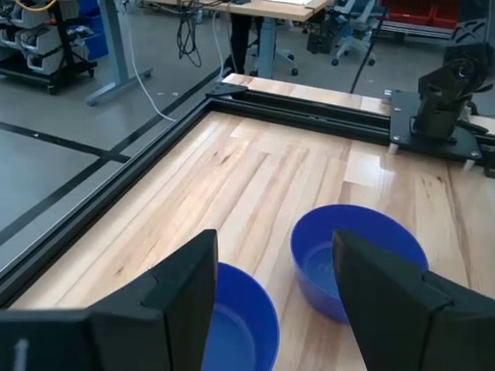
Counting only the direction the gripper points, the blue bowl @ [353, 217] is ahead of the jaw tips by 0.216 meters.
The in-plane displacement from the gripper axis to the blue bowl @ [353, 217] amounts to 0.098 meters right and 0.089 meters down.
